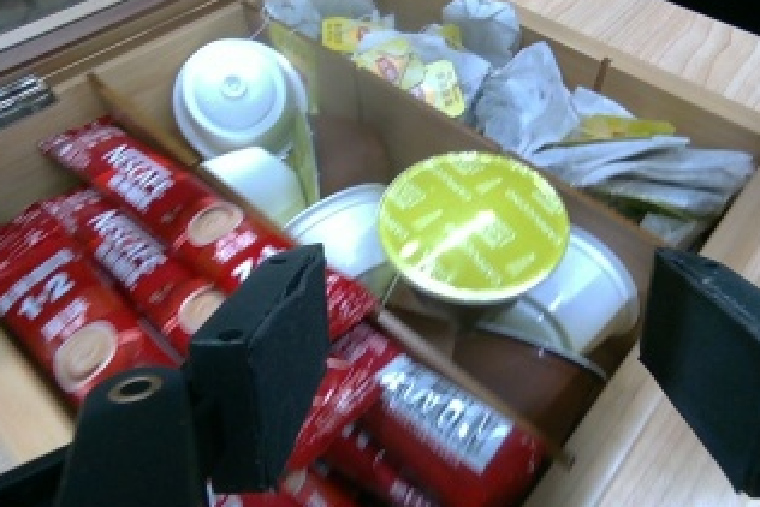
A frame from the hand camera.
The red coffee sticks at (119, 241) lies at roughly 15.3cm from the camera.
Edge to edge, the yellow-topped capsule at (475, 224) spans 5.2cm.
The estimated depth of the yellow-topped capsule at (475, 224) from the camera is 14.1cm.
